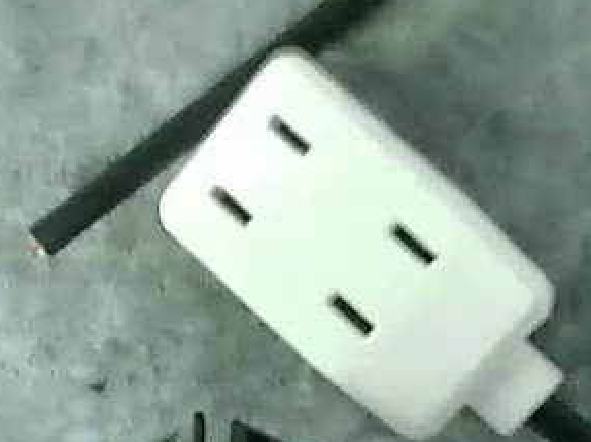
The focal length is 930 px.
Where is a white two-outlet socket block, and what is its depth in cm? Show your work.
Position in the image: (303, 202)
Opposite edges: (217, 126), (532, 410)
Apparent size = sqrt((532 - 217)^2 + (410 - 126)^2) = 424 px
True size ≈ 5.6 cm
Depth = focal length * true size / apparent size = 930 * 5.6 / 424 = 12.3 cm
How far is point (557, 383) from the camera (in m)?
0.123
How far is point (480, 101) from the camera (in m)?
0.135
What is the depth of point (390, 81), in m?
0.138
